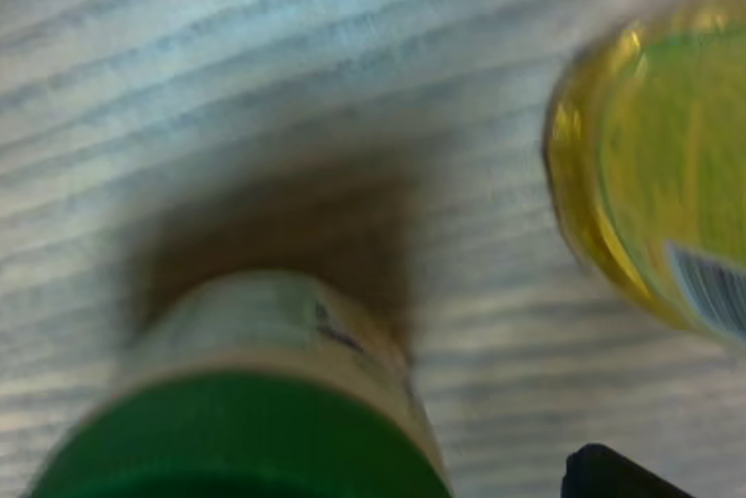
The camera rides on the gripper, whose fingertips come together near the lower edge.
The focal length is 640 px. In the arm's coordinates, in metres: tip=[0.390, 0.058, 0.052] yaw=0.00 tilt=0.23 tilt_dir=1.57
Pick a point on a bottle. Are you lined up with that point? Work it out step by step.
Bottle: at (741, 125)
Going straight down, the gripper lands at: (295, 337)
Error right in the picture ~ 0.058 m
Error up in the picture ~ 0.052 m
Picture right, in the arm's axes = (cos(yaw), sin(yaw)) = (cos(0.00), sin(0.00)) = (1.000, 0.000)
Picture up, in the arm's axes = (-sin(yaw), cos(yaw)) = (0.000, 1.000)
Move = error right * picture right + error up * picture up = 0.058 * (1.000, 0.000) + 0.052 * (0.000, 1.000) = (0.058, 0.052) m
Target = tip + move = (0.390, 0.058) + (0.058, 0.052) = (0.448, 0.110) m
Length of the move = sqrt(0.058**2 + 0.052**2) = 0.078 m
Lined up (within 0.02 m)? 0.078 >= 0.02, so no
